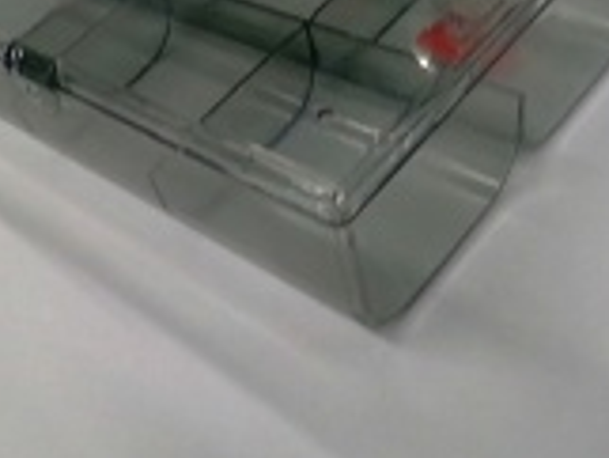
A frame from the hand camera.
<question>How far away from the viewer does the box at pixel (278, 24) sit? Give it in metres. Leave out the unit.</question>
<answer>0.22</answer>
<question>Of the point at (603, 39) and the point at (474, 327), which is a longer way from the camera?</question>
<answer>point at (603, 39)</answer>
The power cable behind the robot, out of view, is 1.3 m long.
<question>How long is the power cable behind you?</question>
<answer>1.3 m</answer>
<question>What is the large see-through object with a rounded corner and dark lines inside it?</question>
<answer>It looks like a clear plastic box or case with compartments.</answer>
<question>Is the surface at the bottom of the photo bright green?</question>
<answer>No, it's whitish.</answer>
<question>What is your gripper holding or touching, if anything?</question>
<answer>Nothing that can be seen.</answer>
